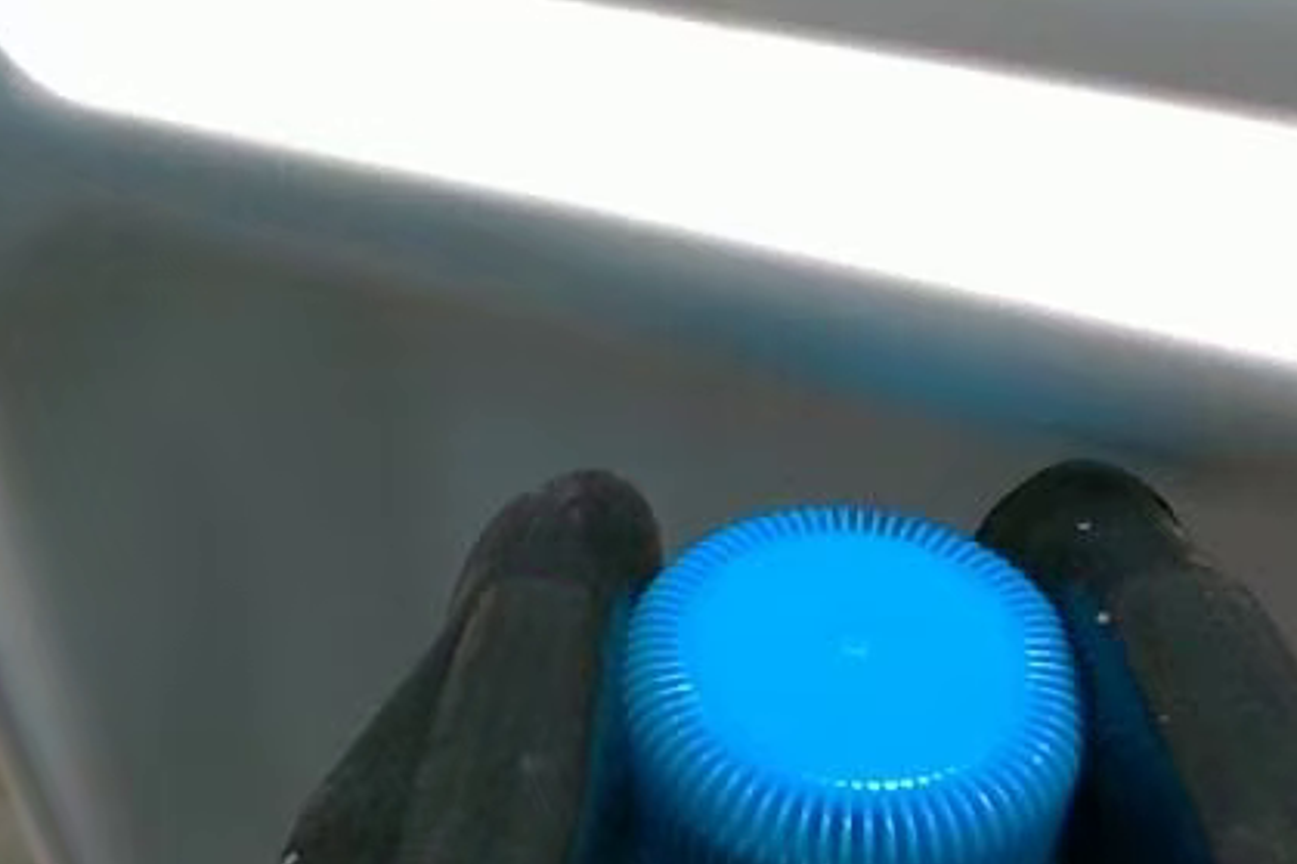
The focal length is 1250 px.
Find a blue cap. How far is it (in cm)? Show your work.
Position in the image: (846, 682)
Endpoints: (633, 754), (1078, 754)
Apparent size = 1078 - 633 = 445 px
True size ≈ 2.6 cm
Depth = focal length × true size / apparent size = 1250 × 2.6 / 445 = 7.3 cm
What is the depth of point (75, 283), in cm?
12.0
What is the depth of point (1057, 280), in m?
0.080
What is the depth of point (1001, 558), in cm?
8.5
